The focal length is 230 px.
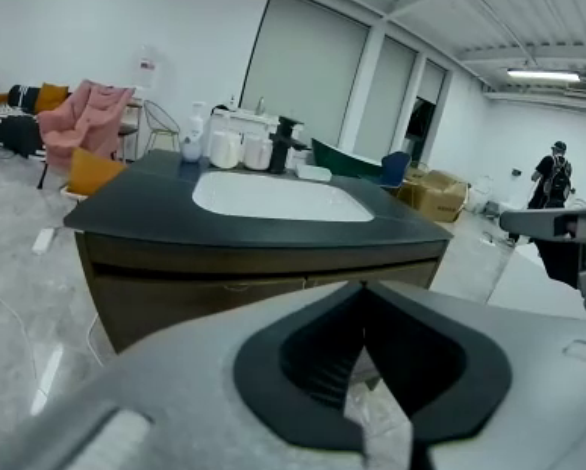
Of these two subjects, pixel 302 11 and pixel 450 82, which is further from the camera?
pixel 450 82

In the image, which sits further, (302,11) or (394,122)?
(394,122)

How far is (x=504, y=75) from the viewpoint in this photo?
2320 mm

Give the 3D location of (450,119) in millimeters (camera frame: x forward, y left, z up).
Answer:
(3255, -2953, 2137)

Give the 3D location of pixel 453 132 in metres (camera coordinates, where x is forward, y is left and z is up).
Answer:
(3.406, -3.102, 1.917)

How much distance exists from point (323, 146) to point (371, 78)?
1497 mm

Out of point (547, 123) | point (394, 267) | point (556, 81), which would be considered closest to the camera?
point (394, 267)

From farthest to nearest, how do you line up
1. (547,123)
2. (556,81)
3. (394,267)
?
(547,123), (556,81), (394,267)

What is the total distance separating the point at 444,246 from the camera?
1.750ft

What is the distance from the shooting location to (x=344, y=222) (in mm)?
506

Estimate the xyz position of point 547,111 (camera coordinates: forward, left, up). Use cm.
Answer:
(205.6, -455.5, 200.5)

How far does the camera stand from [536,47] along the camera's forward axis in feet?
4.03

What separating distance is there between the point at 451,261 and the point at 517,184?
3143 mm

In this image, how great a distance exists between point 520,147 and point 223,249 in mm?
5238

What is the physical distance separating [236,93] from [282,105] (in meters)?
0.66

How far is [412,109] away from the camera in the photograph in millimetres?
3125

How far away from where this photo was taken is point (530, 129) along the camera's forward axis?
97.18 inches

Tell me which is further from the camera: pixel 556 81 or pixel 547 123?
pixel 547 123

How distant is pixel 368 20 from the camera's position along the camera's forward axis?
2.31m

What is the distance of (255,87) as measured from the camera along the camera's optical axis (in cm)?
275.2

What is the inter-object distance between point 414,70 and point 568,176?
3.02 m

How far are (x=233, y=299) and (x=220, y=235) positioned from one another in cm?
12.8

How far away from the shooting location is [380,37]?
2457 mm
